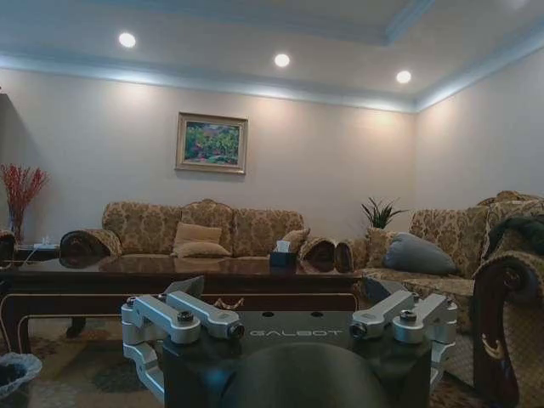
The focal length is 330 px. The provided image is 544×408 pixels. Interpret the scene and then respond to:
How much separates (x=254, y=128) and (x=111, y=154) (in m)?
1.619

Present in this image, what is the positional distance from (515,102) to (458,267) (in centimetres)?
172.5

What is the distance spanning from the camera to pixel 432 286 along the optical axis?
1.797 m

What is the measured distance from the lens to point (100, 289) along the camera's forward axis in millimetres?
1514

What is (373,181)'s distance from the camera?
4.237 m

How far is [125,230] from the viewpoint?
10.766 feet

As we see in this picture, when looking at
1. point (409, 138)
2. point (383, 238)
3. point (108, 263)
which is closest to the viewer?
point (108, 263)

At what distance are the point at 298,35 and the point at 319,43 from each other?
0.796ft

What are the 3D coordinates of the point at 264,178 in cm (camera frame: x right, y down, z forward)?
(-4.8, -35.8, 394.9)

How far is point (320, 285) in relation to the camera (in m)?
1.730

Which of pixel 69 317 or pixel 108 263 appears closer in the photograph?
pixel 69 317

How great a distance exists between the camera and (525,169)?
9.231 feet

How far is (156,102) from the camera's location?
147.89 inches

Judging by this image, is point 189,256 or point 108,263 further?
point 189,256

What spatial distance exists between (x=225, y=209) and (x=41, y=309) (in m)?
2.230

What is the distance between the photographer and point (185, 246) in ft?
9.540

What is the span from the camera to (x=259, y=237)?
11.516 feet

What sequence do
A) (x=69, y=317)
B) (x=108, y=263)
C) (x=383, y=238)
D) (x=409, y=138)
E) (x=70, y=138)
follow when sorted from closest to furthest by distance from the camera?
(x=69, y=317), (x=108, y=263), (x=383, y=238), (x=70, y=138), (x=409, y=138)

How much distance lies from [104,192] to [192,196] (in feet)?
3.064

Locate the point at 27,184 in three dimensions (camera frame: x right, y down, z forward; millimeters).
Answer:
(-2444, -251, 3347)

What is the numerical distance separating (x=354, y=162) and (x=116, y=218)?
9.279 feet

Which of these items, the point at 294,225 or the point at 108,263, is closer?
the point at 108,263

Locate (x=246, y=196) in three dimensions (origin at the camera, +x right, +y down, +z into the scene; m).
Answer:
(-0.264, -0.136, 3.890)
